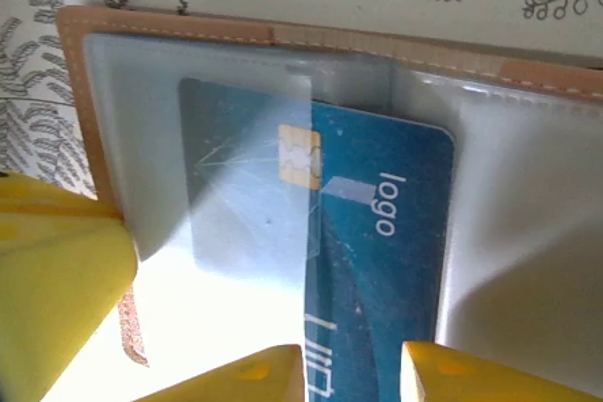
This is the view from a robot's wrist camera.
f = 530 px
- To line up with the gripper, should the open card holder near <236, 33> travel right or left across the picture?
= right
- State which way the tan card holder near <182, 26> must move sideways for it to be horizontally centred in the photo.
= right
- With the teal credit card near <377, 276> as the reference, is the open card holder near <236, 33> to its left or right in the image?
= left
